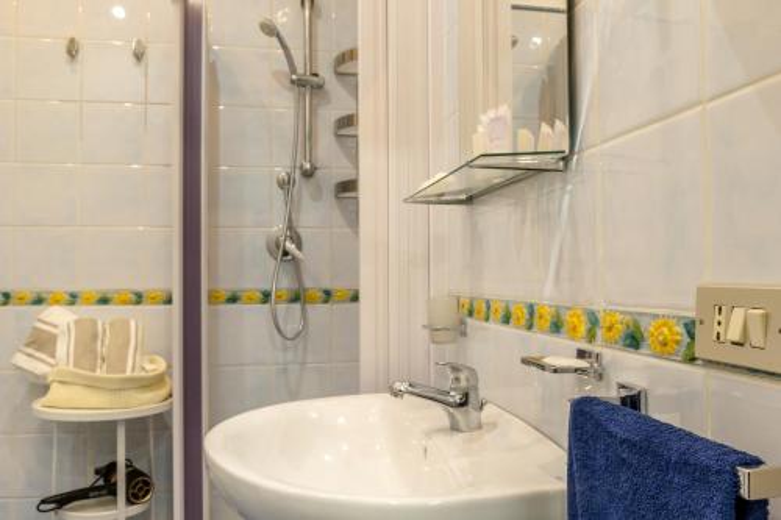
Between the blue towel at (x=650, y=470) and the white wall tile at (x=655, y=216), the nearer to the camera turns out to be the blue towel.
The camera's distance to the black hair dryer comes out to 2.06 meters.
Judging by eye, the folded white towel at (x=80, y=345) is 2.03 meters from the camera.
